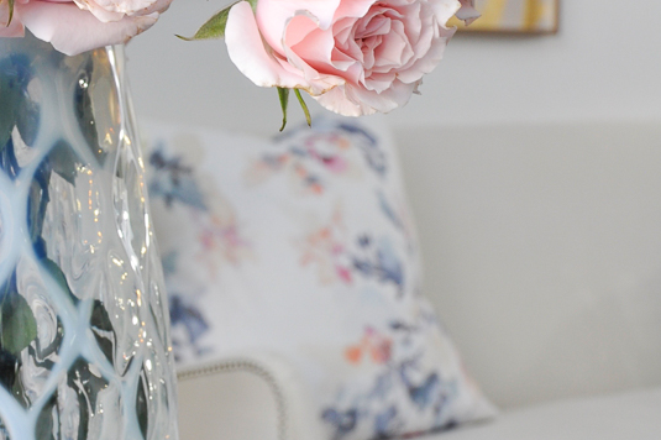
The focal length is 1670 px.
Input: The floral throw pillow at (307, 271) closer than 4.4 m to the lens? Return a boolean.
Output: true
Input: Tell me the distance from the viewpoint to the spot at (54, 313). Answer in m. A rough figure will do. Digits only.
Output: 1.0
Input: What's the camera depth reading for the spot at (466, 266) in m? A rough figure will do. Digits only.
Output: 2.6
